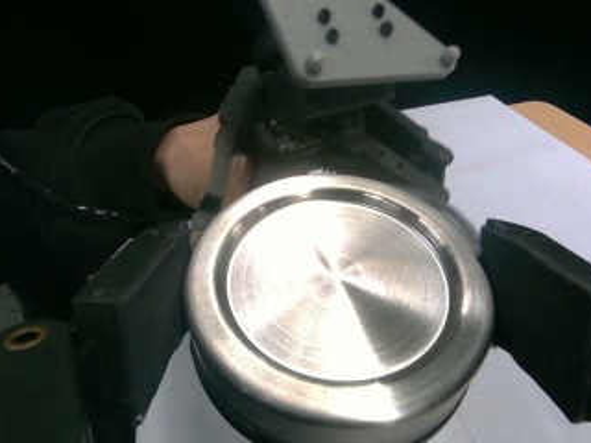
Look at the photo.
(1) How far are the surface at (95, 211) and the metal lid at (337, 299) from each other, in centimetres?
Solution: Taking depth into account, the surface at (95, 211) and the metal lid at (337, 299) are 21.6cm apart.
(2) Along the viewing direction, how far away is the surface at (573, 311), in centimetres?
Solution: From where the picture was taken, the surface at (573, 311) is about 6.7cm away.
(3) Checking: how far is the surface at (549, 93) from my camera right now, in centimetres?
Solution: Along the camera's viewing axis, the surface at (549, 93) is 122.7cm out.
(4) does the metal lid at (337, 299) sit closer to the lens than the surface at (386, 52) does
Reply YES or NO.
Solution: YES
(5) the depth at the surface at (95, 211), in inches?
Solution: The camera sees the surface at (95, 211) at a depth of 9.9in.
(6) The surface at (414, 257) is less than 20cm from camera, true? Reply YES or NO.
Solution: YES
